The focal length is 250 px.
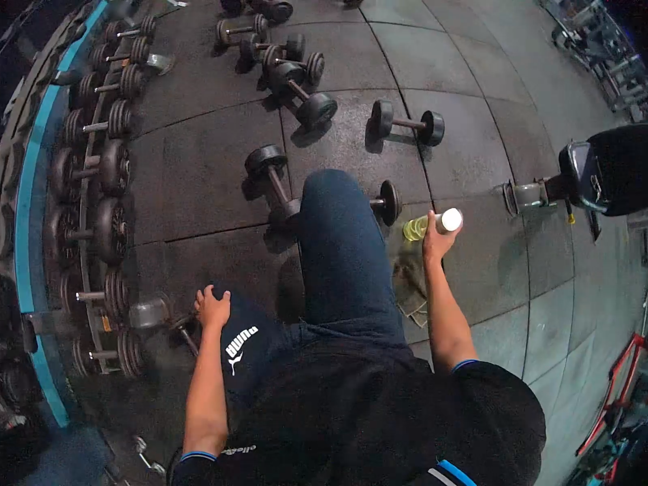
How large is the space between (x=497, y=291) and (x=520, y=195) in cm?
41.7

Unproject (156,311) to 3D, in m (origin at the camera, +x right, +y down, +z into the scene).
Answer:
(-0.631, 0.257, 0.766)

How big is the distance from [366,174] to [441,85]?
2.089ft

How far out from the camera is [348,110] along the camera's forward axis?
858 mm

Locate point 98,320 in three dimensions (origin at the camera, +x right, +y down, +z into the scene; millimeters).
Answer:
(-782, 270, 577)

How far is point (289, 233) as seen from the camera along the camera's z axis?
78.9cm

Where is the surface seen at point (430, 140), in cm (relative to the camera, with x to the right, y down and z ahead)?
(38.2, -36.2, 77.6)

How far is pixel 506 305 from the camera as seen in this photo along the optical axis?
0.836m

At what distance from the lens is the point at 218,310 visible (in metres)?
0.570

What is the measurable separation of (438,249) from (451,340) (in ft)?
0.813

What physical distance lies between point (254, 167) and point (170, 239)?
16.32 inches

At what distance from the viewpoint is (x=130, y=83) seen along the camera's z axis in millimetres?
569

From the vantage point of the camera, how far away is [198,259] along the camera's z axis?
80.4 centimetres

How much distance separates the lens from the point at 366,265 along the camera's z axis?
1.585 ft

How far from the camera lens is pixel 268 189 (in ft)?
2.532

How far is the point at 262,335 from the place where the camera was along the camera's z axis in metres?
0.524

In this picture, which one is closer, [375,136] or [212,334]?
[212,334]

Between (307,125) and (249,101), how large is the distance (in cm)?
25.4

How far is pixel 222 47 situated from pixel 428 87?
91.4 centimetres

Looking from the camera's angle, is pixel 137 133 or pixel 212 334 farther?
pixel 137 133
